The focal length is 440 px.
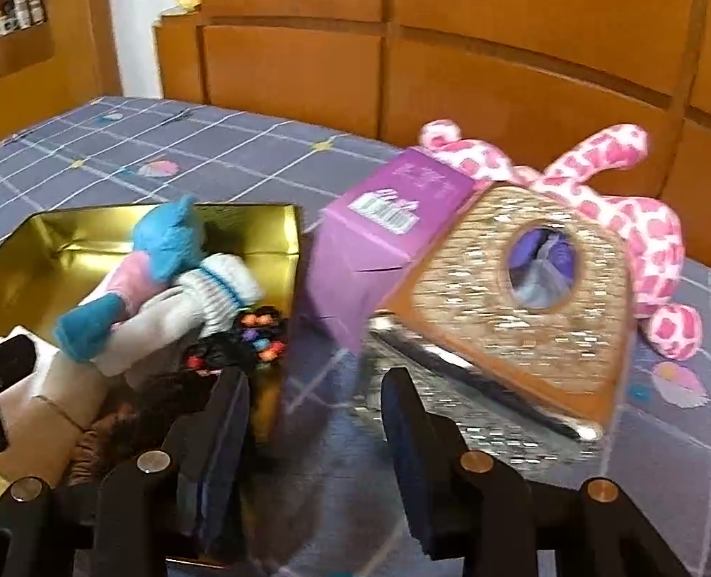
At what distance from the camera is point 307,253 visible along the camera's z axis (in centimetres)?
30.3

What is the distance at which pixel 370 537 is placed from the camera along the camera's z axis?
0.655 ft

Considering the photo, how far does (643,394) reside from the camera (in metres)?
0.275

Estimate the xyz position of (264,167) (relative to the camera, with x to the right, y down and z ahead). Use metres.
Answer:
(-0.110, -0.147, 0.509)

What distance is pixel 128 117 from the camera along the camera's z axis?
690mm

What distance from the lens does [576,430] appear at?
0.498 ft

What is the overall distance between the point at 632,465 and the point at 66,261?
50.8 centimetres

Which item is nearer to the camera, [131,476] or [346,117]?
[131,476]

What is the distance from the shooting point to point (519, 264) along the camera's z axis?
0.693 ft

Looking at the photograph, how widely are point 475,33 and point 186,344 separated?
463 millimetres

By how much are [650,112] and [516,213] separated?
0.315 metres

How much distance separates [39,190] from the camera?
0.481 meters

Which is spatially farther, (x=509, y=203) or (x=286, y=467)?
(x=509, y=203)

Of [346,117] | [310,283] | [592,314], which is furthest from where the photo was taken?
[346,117]

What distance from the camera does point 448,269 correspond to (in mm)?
203

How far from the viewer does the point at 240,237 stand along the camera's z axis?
1.172 feet

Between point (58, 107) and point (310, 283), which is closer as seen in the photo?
point (310, 283)

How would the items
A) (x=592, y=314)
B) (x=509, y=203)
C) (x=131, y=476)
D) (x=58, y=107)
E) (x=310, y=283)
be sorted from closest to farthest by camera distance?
1. (x=131, y=476)
2. (x=592, y=314)
3. (x=509, y=203)
4. (x=310, y=283)
5. (x=58, y=107)

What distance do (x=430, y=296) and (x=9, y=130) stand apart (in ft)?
6.523

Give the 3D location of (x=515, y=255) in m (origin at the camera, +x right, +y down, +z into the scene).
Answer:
(0.083, -0.016, 0.216)

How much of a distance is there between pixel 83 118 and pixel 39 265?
539 millimetres

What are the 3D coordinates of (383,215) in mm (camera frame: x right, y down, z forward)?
(17, -42, 249)

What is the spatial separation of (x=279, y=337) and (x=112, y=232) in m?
0.214
